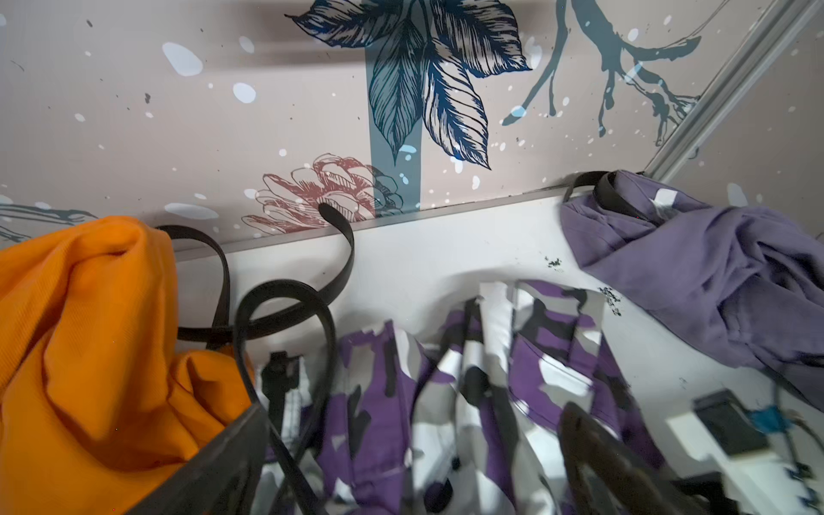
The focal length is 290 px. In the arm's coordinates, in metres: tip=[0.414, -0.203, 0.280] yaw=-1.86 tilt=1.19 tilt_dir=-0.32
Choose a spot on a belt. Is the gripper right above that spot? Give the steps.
Belt: at (348, 258)
Going straight down, the gripper lands at: (393, 477)
Offset right in the picture ≈ -0.072 m
Offset up in the picture ≈ 0.248 m
Picture right, in the arm's axes = (cos(yaw), sin(yaw)) = (cos(-1.86), sin(-1.86)) = (-0.285, -0.958)
Picture up, in the arm's axes = (-sin(yaw), cos(yaw)) = (0.958, -0.285)
Move = offset right * picture right + offset up * picture up = -0.072 * (-0.285, -0.958) + 0.248 * (0.958, -0.285) = (0.258, -0.002) m
New position = tip + move = (0.414, -0.203) + (0.258, -0.002) = (0.672, -0.205) m
Length of the move = sqrt(0.258^2 + (-0.002)^2) = 0.258 m
Lined up (within 0.02 m)? 0.258 >= 0.02, so no
